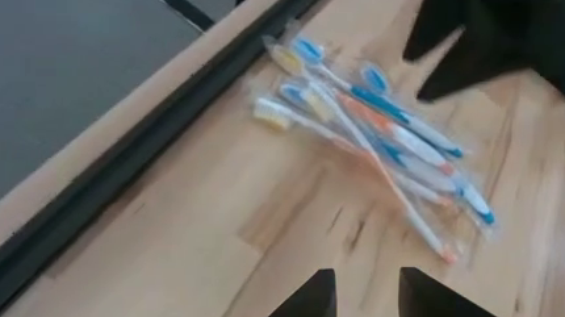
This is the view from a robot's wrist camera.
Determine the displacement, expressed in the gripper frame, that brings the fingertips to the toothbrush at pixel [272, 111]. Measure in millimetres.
left 58 mm, then up 15 mm, then forward 246 mm

